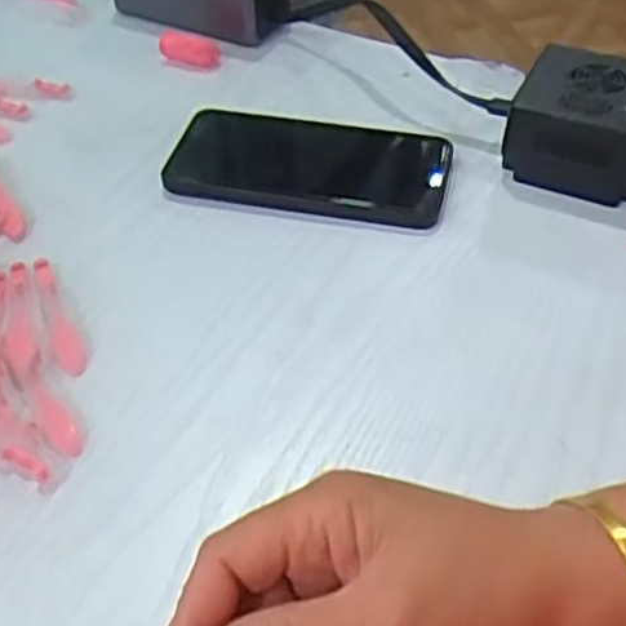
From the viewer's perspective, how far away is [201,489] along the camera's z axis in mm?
353

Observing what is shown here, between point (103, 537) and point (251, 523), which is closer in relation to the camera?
point (251, 523)

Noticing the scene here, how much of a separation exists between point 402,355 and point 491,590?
0.175 meters

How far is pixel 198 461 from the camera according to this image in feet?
1.196

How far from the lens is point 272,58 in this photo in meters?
0.601

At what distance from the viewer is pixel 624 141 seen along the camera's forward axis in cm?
44.0

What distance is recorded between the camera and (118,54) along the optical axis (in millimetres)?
618

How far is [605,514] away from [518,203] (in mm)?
238

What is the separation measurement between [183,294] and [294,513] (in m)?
0.202

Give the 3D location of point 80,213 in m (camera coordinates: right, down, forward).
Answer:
(-0.132, -0.057, 0.483)

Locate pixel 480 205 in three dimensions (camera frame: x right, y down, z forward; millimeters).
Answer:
(92, -59, 476)

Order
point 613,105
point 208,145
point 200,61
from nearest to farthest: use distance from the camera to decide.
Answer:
1. point 613,105
2. point 208,145
3. point 200,61

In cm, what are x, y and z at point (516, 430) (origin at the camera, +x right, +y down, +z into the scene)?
(8.6, 5.0, 36.9)

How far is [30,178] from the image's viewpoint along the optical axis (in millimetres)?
504

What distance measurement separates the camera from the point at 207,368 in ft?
1.325

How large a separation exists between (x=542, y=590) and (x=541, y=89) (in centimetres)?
30.2

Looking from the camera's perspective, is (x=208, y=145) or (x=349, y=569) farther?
(x=208, y=145)

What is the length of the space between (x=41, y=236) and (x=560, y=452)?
29.0 centimetres

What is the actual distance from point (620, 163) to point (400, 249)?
0.122 metres

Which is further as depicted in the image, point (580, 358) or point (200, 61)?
point (200, 61)

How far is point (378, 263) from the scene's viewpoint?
17.86 inches

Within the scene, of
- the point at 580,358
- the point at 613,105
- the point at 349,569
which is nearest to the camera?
the point at 349,569

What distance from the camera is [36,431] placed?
36.8 cm
